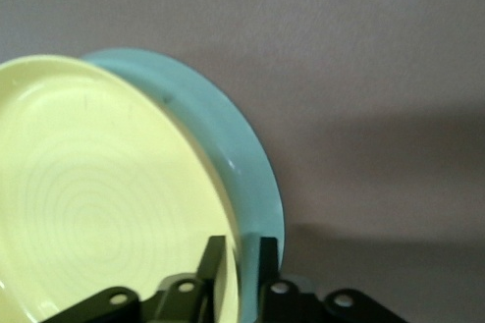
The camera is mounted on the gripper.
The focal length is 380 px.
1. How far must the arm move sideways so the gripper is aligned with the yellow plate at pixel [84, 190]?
Something like 8.7cm to the left.
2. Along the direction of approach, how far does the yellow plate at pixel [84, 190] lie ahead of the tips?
The yellow plate at pixel [84, 190]: 4.1cm.
